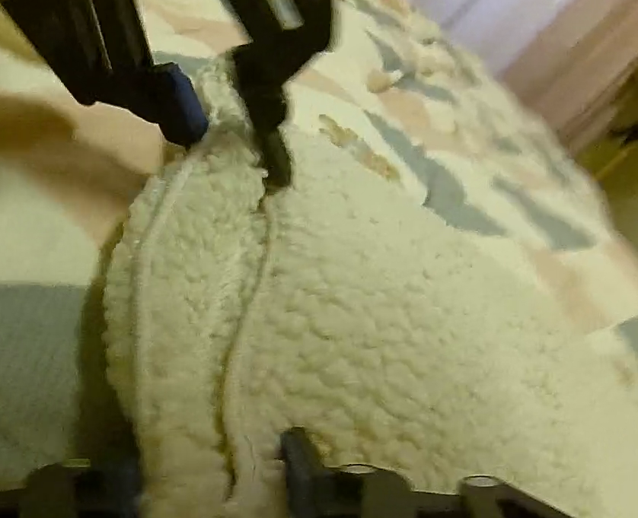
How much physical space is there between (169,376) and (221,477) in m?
0.03

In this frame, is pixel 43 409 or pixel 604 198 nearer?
pixel 43 409

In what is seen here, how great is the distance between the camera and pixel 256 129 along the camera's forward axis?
201 millimetres

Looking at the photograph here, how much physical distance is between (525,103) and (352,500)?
2201 mm

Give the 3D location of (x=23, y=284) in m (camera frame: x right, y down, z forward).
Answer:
(-0.085, 0.006, 0.149)

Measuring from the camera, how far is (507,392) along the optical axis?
0.23m

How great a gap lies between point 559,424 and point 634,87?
2083 mm

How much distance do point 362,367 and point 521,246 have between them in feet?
1.51

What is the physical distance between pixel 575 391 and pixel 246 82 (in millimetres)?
221

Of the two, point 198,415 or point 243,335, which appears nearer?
point 198,415

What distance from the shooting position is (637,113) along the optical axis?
190.8 centimetres

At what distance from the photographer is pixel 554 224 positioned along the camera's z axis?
0.74 metres

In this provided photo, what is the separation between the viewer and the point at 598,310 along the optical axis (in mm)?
666

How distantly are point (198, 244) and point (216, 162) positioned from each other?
4.4 cm

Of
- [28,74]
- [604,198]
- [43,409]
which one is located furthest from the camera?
[604,198]

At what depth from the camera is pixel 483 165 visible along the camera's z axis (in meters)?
0.71

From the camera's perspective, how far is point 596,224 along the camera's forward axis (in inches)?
32.35

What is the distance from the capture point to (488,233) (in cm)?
53.3

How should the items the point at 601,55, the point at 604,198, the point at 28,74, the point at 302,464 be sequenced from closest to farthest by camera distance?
the point at 302,464 → the point at 28,74 → the point at 601,55 → the point at 604,198

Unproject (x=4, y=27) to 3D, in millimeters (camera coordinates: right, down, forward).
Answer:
(-149, -120, 235)

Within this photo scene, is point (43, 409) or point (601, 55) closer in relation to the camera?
point (43, 409)

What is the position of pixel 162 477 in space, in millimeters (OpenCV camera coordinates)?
(-32, 46, 109)

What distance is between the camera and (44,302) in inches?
5.92
